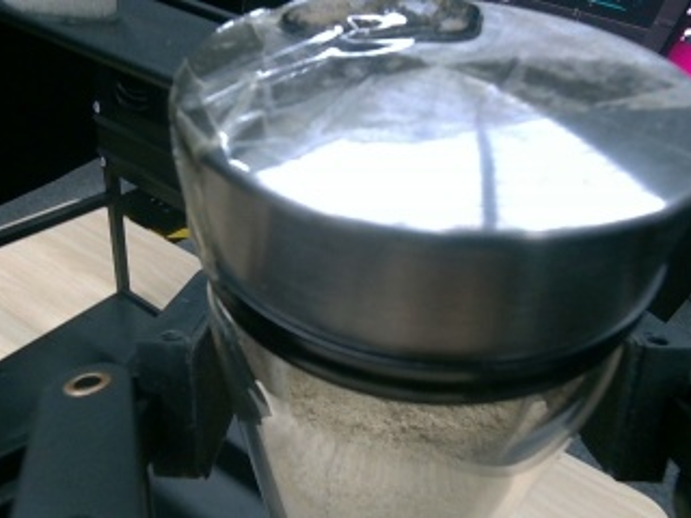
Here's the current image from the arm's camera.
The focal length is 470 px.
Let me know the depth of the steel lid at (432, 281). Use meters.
~0.045 m
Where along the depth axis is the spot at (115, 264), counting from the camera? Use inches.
~18.3 in
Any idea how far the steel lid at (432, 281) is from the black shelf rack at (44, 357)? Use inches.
~18.1 in
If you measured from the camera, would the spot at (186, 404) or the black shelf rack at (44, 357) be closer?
the spot at (186, 404)
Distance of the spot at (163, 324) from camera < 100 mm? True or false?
true
